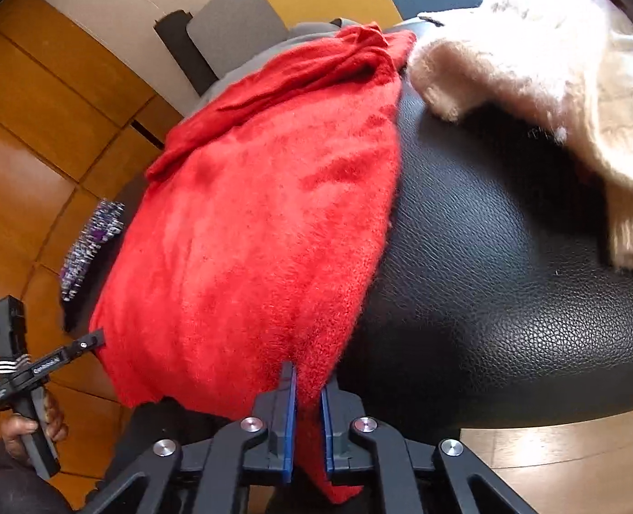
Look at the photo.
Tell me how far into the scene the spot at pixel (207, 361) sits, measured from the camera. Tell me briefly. The depth of the spot at pixel (207, 361) is 5.3 in.
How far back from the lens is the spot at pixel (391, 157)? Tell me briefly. The spot at pixel (391, 157) appears at a camera distance of 5.8 in.
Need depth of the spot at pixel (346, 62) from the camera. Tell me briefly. Along the camera's viewing axis, the spot at pixel (346, 62) is 9.1 in out.
